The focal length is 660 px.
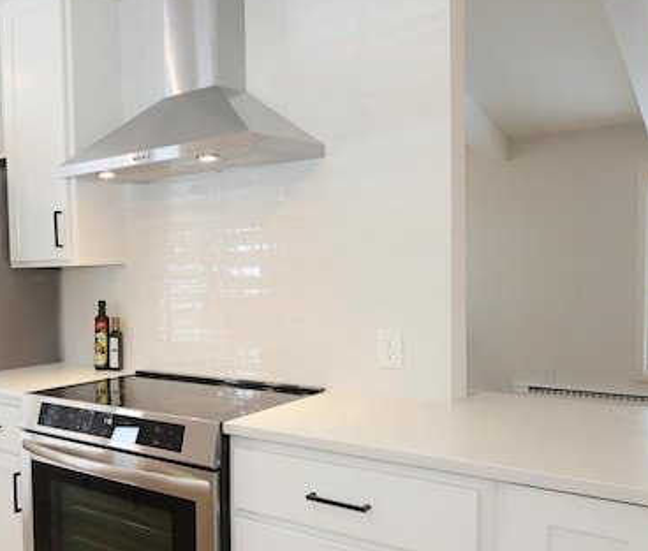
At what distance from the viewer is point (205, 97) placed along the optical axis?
2.20 m

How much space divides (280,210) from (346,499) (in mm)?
1095

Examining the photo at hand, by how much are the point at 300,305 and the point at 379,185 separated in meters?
0.50

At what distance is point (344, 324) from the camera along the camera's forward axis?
2.21 meters

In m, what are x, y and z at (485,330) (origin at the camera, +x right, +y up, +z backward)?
(1.54, -0.53, -6.61)

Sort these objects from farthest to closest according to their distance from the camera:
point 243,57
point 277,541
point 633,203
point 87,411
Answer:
point 633,203, point 243,57, point 87,411, point 277,541

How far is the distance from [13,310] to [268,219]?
1261 mm

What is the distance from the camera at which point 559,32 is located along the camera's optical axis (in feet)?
13.6

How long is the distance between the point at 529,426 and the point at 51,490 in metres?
1.49

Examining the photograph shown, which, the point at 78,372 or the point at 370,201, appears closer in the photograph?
the point at 370,201

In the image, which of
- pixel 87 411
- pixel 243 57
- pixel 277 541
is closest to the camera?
pixel 277 541

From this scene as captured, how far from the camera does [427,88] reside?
6.70ft

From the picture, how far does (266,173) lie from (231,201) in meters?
0.18

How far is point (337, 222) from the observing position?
2216 mm

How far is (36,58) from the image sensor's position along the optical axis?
2573mm

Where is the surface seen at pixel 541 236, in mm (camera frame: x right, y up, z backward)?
(1961, 352, -6290)

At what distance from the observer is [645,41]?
3630 mm

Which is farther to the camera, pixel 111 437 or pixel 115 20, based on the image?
pixel 115 20

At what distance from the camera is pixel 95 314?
2839mm

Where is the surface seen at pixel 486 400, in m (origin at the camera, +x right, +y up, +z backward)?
(0.50, -0.39, -2.10)

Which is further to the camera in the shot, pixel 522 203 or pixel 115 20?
pixel 522 203

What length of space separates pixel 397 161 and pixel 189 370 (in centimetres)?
116

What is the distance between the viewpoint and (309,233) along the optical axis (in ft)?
7.46
